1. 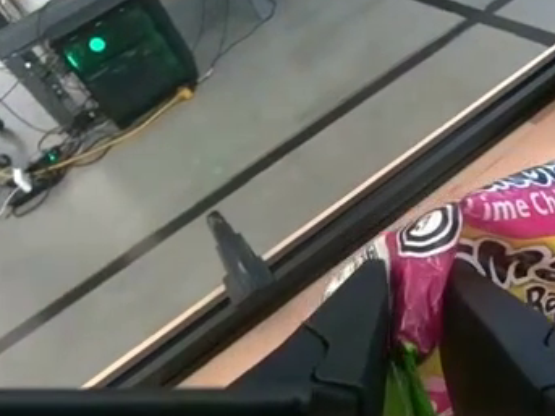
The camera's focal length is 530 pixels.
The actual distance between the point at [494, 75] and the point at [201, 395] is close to 1.95 m.
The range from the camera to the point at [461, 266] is 0.10 m.
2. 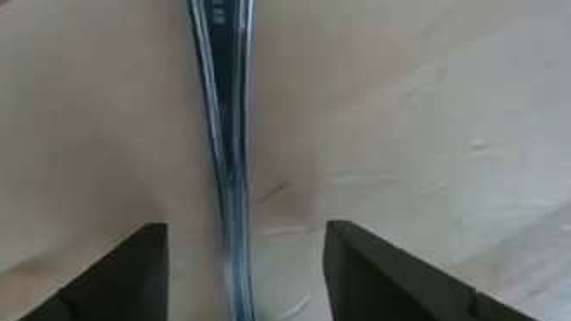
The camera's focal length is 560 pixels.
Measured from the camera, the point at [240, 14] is 0.10 m away.
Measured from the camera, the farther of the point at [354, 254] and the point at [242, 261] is the point at [242, 261].
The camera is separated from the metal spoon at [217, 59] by 0.10 m.
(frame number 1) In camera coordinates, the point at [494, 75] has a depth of 1.76 m.
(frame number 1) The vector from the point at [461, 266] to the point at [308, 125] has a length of 1.99 m.
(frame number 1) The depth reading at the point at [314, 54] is 2.44 m.
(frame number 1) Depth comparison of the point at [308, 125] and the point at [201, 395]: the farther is the point at [308, 125].
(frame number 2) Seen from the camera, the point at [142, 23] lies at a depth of 0.09 m.
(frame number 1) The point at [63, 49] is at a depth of 2.49 m.
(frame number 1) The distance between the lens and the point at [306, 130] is 2.04 m.
